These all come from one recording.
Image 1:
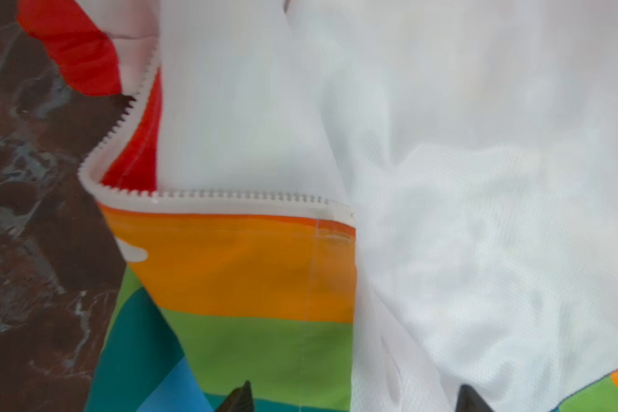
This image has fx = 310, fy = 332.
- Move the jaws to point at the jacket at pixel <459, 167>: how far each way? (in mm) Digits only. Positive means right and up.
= 55, 44
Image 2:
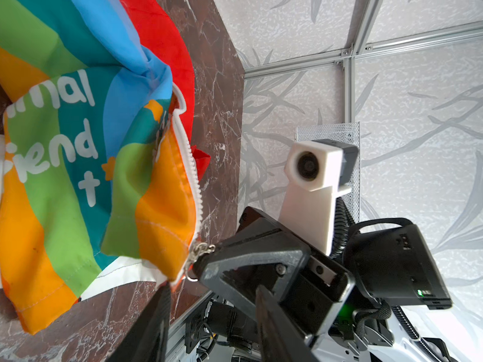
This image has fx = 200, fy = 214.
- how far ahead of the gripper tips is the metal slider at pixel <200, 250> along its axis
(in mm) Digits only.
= 36
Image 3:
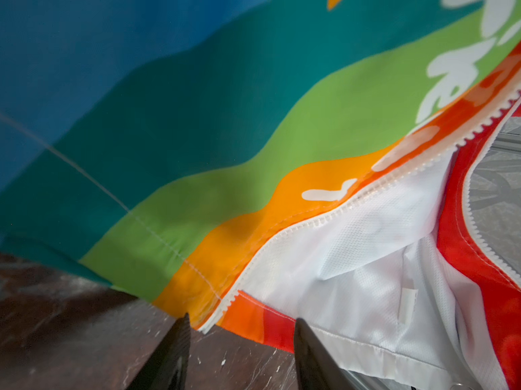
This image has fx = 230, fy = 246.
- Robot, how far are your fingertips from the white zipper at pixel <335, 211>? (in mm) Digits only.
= 81
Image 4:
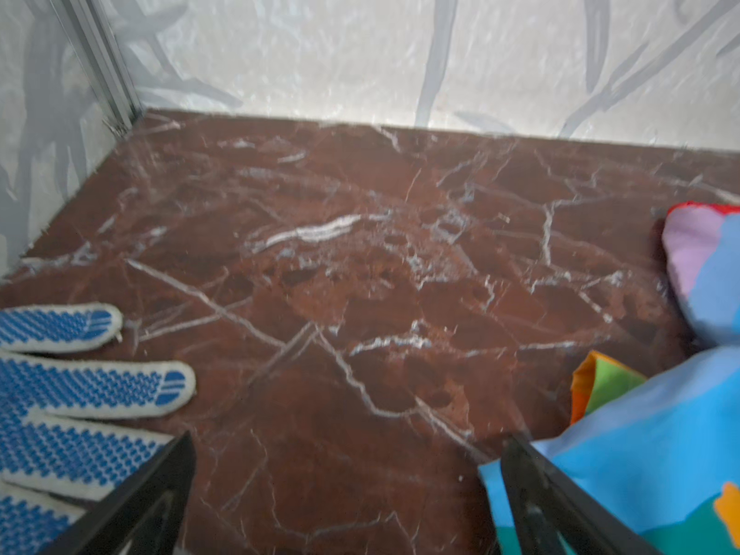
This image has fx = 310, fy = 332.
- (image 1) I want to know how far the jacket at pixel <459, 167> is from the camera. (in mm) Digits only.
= 151
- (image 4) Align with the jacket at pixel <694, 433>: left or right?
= right
